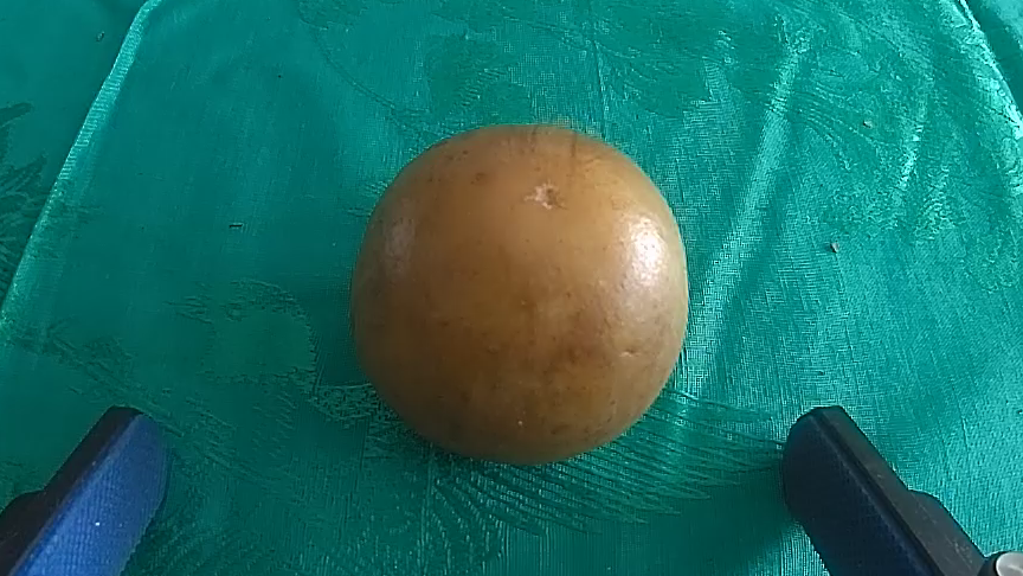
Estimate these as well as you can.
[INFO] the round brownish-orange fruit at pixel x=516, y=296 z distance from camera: 8.5cm.
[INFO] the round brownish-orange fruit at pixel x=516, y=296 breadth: 4.4cm.
